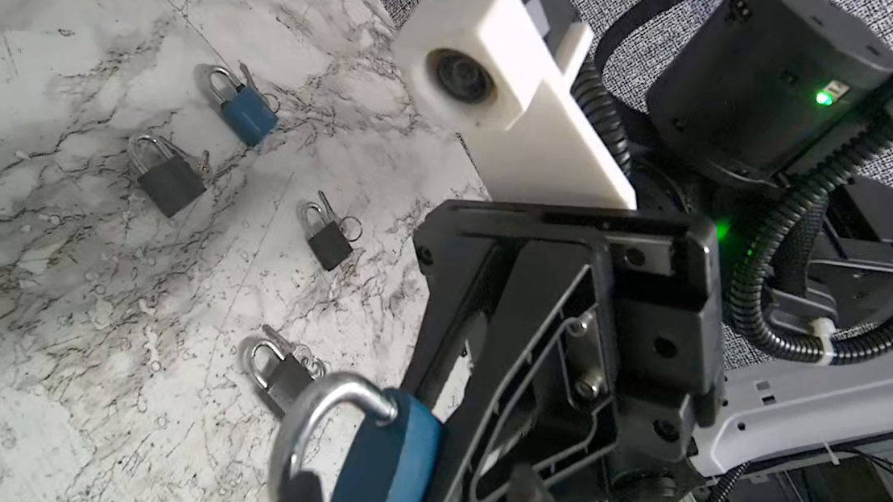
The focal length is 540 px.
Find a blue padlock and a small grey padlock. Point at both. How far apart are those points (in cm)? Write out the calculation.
Blue padlock: at (246, 112), depth ≈ 40.4 cm
Small grey padlock: at (327, 240), depth ≈ 42.0 cm
Difference in the image plane ≈ 10.8 cm
Depth difference = 42.0 − 40.4 = 1.6 cm
Distance = √(difference in the image plane² + depth difference²) = √(10.8² + 1.6²) = 10.9 cm
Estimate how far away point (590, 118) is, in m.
0.17
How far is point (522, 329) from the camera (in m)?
0.14
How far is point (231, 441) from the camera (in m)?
0.30
